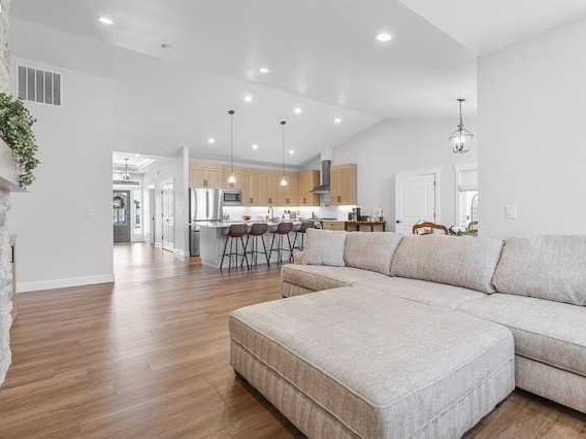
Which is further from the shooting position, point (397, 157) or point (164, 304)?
point (397, 157)

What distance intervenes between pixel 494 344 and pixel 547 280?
95 centimetres

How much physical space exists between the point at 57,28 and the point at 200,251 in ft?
15.0

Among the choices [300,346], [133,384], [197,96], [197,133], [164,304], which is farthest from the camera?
[197,133]

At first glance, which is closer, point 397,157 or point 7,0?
point 7,0

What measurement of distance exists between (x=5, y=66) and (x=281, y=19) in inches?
91.6

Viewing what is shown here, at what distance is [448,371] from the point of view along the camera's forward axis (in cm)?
146

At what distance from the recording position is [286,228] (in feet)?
21.8

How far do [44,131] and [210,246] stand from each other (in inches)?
130

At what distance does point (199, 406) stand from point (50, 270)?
387 centimetres

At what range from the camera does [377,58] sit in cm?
376

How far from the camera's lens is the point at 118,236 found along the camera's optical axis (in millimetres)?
11252

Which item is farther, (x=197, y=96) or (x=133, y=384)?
(x=197, y=96)

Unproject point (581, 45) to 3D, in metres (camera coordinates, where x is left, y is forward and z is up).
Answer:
(-2.45, 2.82, 1.48)

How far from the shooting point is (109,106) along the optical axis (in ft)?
15.9

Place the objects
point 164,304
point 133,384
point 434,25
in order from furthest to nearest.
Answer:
point 164,304, point 434,25, point 133,384

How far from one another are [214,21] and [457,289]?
329cm

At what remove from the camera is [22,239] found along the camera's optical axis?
425 centimetres

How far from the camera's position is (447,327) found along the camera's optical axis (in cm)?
184

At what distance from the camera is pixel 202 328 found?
307 centimetres

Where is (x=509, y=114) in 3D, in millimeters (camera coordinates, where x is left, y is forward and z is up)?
(-2151, 3293, 1044)

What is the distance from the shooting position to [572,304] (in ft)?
7.28

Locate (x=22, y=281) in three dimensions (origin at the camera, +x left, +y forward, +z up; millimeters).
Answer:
(3628, 4231, -835)
